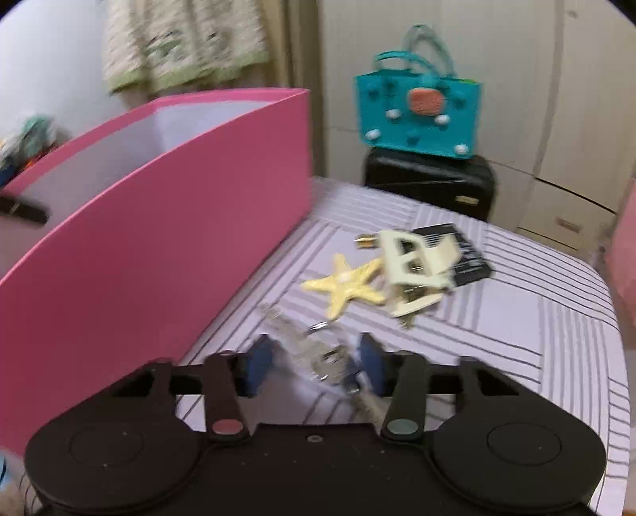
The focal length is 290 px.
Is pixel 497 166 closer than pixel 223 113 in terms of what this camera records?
No

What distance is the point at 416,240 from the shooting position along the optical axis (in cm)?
19.5

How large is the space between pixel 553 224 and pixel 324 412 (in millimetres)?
1022

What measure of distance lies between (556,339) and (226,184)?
0.816 feet

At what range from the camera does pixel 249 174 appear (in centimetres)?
17.3

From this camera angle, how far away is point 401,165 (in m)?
0.682

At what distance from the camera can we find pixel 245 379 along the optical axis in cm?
9.6

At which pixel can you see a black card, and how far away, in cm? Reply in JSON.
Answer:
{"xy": [466, 253], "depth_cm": 21.7}

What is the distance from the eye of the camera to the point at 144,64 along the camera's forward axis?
1.977 feet

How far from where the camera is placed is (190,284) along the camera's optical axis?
0.158 m

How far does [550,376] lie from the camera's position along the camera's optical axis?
0.140m

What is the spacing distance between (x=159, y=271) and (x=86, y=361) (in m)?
0.059

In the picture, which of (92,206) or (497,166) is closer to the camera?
(92,206)

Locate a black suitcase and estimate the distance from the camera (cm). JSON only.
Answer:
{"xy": [431, 185], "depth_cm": 67.3}

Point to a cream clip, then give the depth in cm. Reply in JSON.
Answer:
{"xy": [413, 266], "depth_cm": 17.9}

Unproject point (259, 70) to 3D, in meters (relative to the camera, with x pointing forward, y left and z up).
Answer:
(0.949, 0.218, 0.810)

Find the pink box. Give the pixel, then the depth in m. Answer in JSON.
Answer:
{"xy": [159, 238], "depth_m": 0.127}

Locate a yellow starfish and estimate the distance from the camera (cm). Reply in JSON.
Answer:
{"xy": [346, 284], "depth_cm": 19.6}

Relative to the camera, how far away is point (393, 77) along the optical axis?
57.0 centimetres

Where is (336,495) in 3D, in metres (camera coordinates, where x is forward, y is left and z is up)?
(0.040, -0.004, -0.037)

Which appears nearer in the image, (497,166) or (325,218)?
(325,218)

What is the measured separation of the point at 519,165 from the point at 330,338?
0.887m

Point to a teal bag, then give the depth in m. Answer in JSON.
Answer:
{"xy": [417, 115], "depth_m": 0.616}
